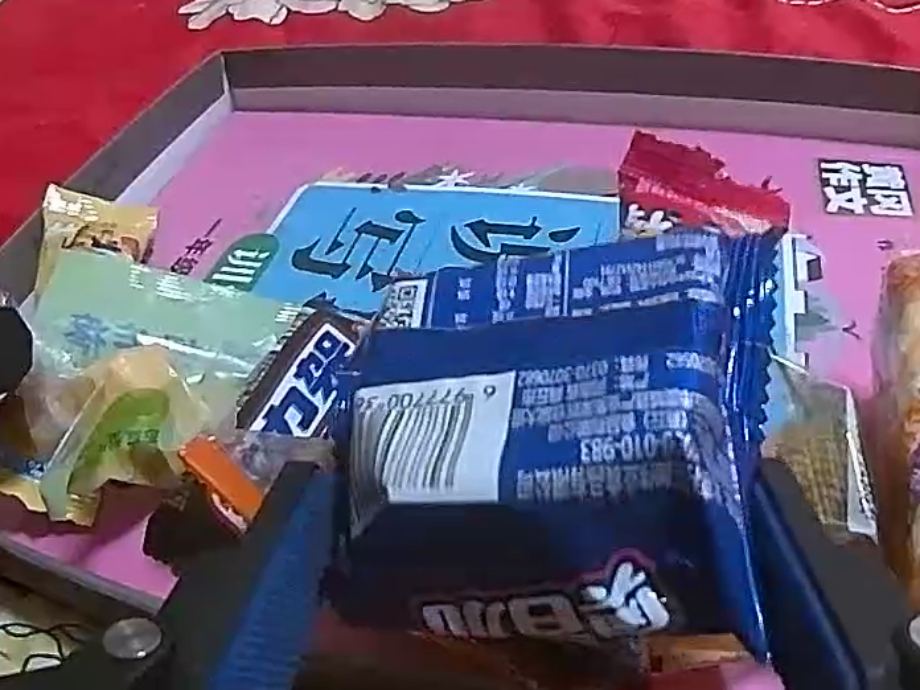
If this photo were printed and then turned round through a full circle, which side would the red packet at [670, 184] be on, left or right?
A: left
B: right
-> B
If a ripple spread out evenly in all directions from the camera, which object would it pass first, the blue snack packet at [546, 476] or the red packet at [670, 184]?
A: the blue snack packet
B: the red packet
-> A
